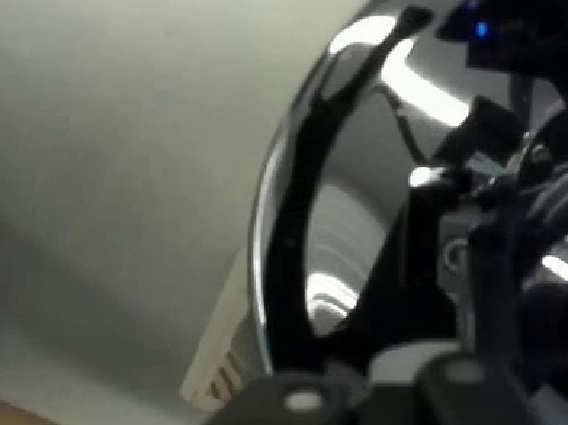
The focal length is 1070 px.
The estimated depth of point (453,80) from the camera is 7.5 in.
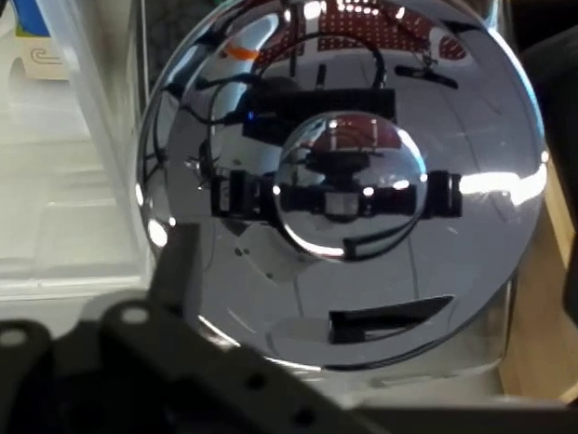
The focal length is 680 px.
The estimated depth of the wooden rack at (543,329) from the camera is 11.6 in.
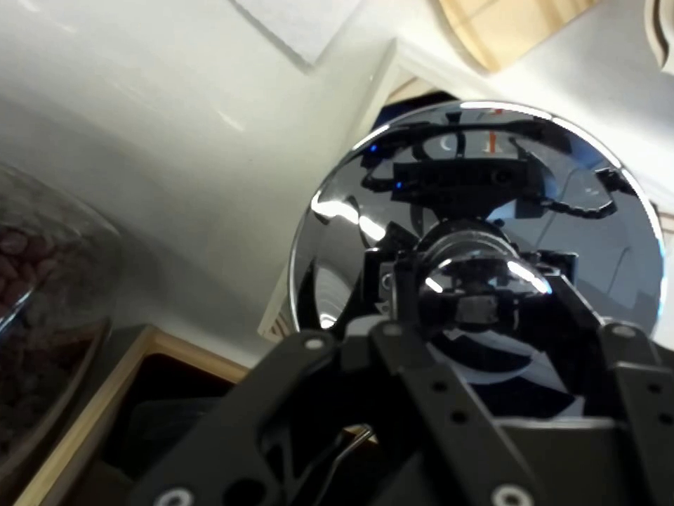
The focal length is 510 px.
The estimated depth of point (253,185) from the camera is 10.4 in.
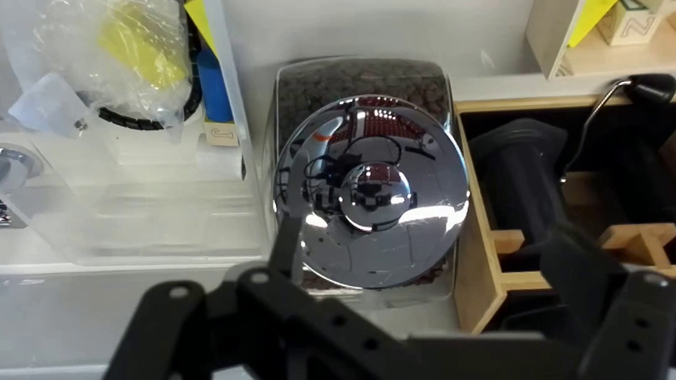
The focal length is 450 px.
The estimated depth of point (369,260) from the camera is 11.5 in.
